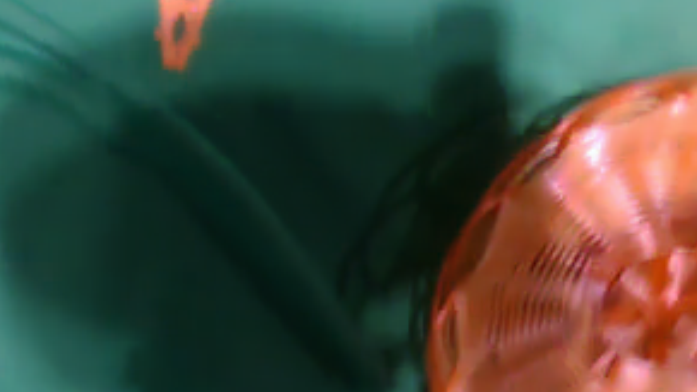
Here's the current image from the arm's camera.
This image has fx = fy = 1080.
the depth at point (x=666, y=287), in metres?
Approximately 0.466 m.
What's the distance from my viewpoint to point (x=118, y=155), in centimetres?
Point (x=118, y=155) sits about 41.4 cm away.
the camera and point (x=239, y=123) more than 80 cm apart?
Nope.
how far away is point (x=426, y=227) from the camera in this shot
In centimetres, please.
The camera is 44.8 cm from point (x=426, y=227).
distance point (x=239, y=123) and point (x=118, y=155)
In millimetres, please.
48 mm
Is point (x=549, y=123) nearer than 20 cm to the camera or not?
Nope.
